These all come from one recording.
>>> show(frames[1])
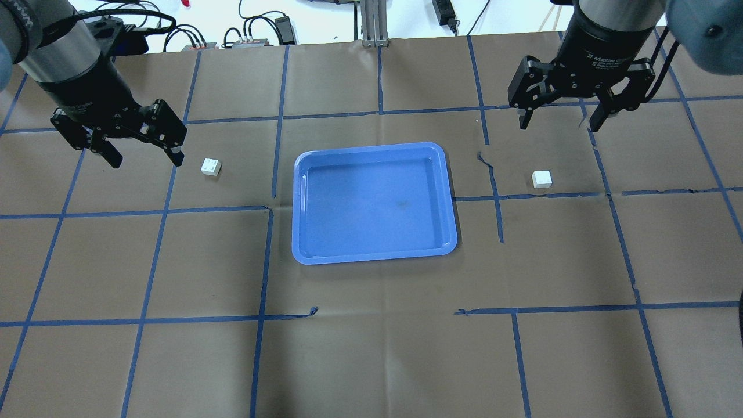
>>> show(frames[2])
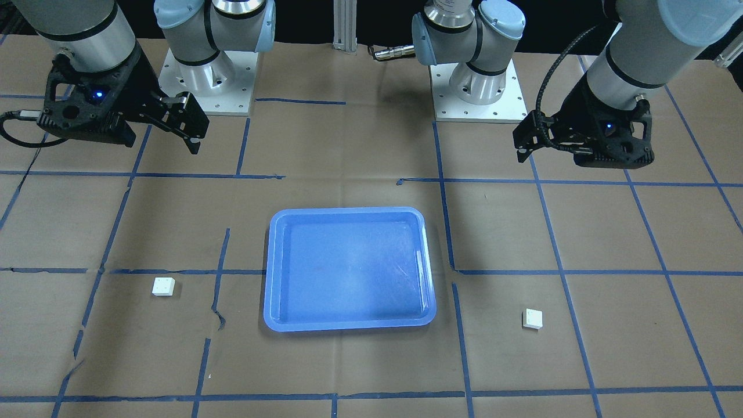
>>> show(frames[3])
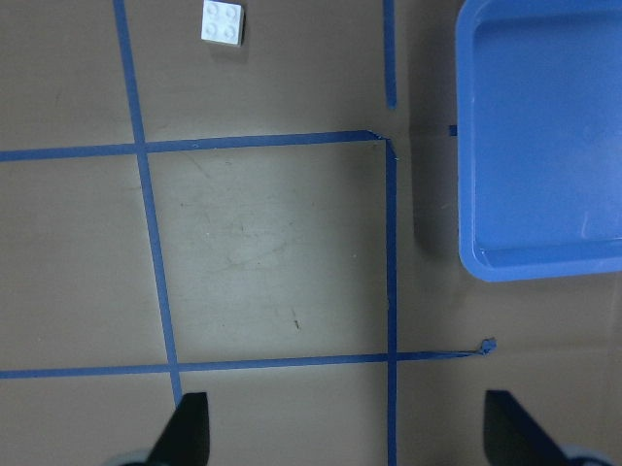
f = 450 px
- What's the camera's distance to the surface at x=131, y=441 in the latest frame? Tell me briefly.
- About 52.1cm from the camera.
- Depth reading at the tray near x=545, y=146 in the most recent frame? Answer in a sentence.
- It's 43.6cm away.
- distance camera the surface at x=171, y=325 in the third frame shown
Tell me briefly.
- 48.4cm, roughly.
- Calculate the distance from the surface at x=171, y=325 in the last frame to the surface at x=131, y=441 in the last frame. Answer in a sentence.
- I get 15.8cm.
